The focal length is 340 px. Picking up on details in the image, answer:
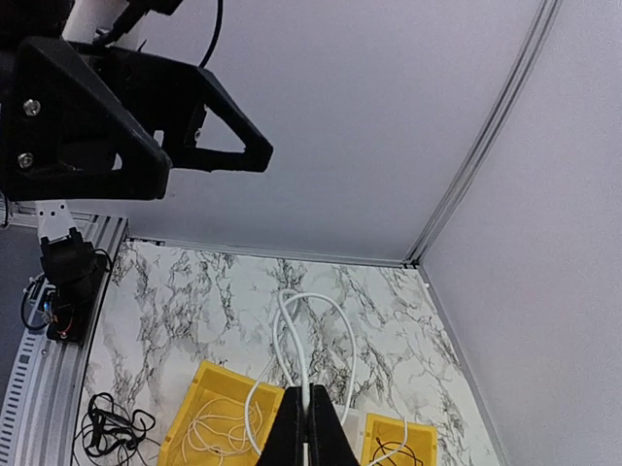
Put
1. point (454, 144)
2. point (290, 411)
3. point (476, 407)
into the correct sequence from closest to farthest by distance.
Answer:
point (290, 411), point (476, 407), point (454, 144)

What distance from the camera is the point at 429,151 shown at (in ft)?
2.240

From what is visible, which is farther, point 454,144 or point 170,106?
point 454,144

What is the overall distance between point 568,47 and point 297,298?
0.746m

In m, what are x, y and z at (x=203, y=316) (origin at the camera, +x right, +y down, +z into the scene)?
(-0.174, 0.151, 0.556)

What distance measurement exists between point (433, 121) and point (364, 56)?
0.209 m

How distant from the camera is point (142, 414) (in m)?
0.393

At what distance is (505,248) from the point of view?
594 millimetres

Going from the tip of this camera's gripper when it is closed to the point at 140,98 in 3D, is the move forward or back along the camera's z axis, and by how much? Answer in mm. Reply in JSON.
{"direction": "forward", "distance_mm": 74}

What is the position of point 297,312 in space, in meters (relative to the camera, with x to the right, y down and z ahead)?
(-0.010, 0.154, 0.623)

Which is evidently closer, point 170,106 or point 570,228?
point 170,106

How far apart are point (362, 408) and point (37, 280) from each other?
0.629 meters

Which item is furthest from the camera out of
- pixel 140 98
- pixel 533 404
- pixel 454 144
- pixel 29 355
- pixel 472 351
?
pixel 454 144

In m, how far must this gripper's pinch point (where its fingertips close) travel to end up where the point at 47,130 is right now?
0.137

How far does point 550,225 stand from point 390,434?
1.481ft

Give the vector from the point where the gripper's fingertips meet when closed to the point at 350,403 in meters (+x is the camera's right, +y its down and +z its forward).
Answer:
(0.077, 0.235, 0.409)

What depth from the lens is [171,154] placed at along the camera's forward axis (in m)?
0.196

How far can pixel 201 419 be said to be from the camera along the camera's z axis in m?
0.412

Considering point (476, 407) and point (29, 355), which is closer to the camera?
point (29, 355)

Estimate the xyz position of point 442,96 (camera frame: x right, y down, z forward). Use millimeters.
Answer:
(281, -270, 598)

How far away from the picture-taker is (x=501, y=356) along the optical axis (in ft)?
1.818

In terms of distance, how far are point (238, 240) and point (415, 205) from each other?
0.427 metres

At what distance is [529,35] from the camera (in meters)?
0.509

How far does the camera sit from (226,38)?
1.564 feet

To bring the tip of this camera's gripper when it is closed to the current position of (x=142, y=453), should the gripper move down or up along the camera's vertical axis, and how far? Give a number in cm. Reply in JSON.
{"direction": "down", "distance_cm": 25.1}

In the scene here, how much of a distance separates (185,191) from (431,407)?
64.0 centimetres

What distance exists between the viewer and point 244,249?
765 mm
